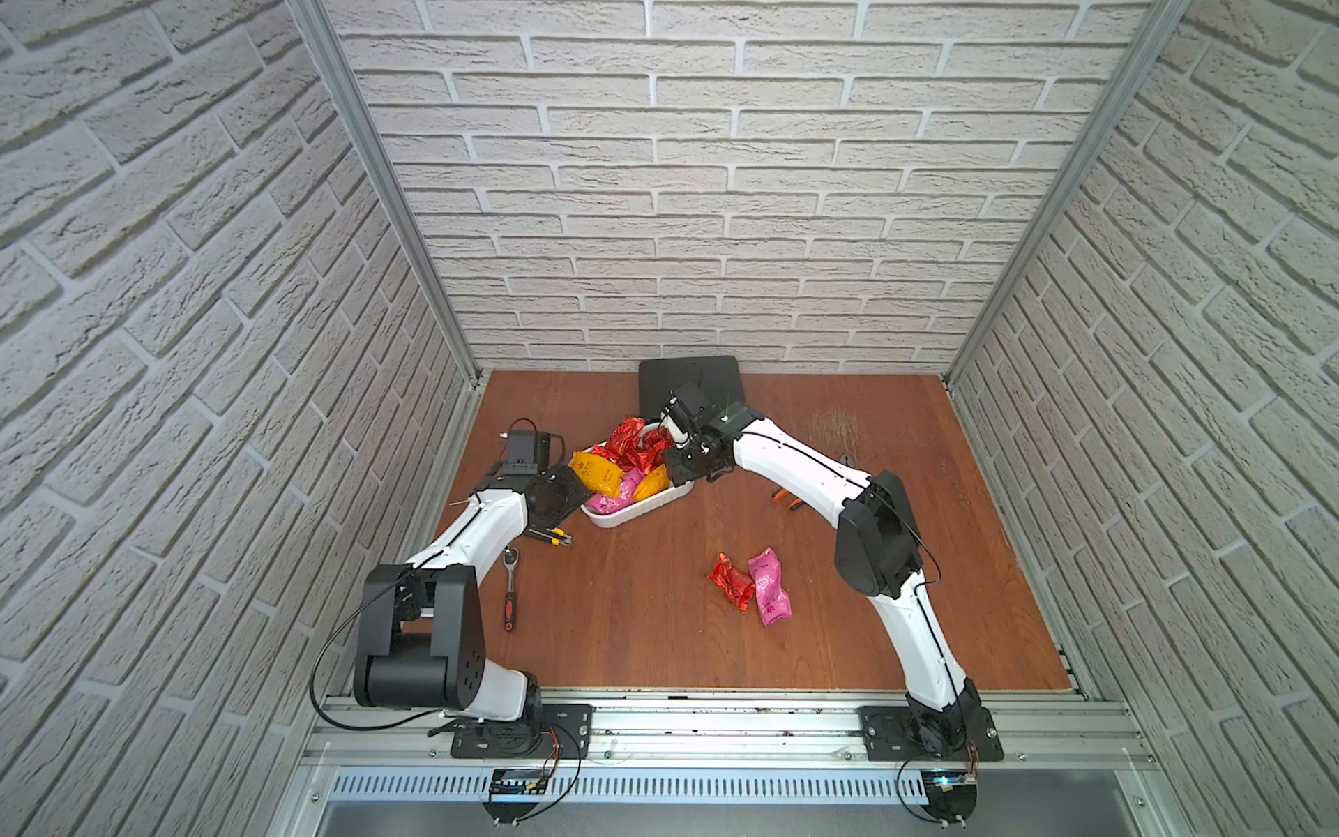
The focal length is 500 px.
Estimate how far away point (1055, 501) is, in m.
0.92
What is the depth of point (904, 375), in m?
1.24
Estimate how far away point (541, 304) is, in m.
1.12
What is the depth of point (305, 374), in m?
0.72
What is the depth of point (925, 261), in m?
1.04
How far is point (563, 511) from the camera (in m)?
0.82
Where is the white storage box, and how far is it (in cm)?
(604, 519), 94.1 cm
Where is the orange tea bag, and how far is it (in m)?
(604, 478), 0.953 m
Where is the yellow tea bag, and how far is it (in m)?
(656, 481), 0.972 m
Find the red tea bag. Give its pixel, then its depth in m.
(735, 582), 0.871 m
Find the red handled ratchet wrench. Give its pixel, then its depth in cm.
(510, 556), 91.9 cm
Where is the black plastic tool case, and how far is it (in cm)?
(720, 378), 120.6 cm
